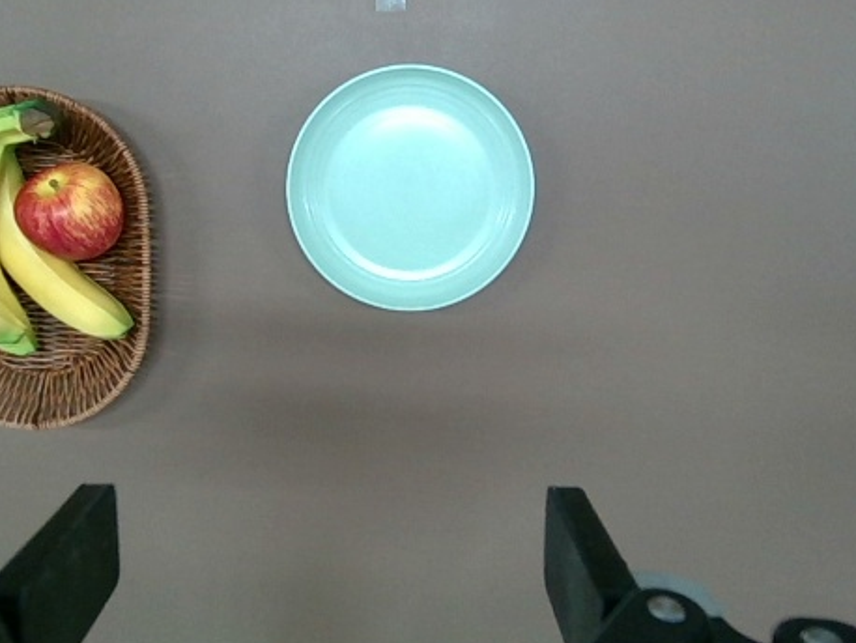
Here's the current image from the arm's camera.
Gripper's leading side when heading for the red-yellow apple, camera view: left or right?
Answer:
Left.
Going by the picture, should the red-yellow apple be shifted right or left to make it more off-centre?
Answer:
Left.
